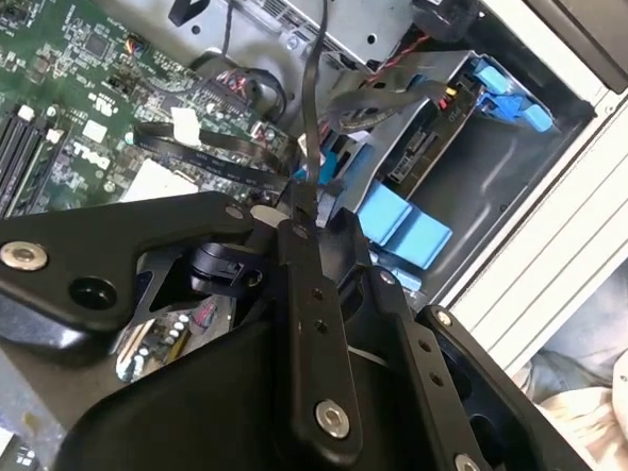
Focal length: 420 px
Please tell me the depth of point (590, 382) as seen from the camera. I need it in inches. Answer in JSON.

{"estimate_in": 28.8}

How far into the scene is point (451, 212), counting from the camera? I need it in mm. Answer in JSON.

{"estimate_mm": 260}

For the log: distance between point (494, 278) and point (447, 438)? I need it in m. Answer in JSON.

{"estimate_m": 0.405}

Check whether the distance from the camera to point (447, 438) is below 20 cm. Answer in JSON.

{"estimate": true}

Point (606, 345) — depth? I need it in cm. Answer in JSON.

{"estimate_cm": 74.5}

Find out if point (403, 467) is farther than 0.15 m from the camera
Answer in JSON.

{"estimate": false}

